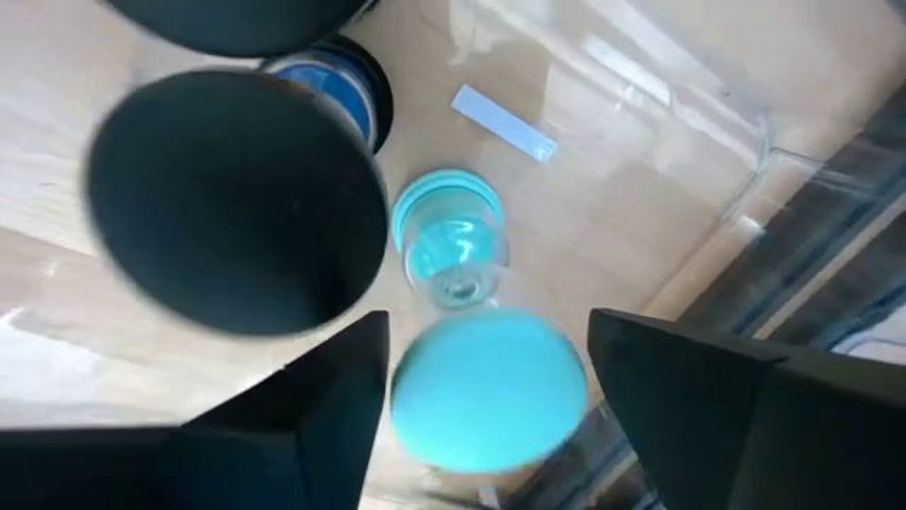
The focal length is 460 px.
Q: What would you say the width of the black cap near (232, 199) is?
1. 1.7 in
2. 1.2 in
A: 1
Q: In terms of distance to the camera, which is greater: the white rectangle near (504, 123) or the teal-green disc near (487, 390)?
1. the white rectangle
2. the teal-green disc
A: 1
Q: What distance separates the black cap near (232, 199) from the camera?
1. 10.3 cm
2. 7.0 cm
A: 2
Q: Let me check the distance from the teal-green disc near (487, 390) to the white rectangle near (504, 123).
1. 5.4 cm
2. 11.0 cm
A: 2
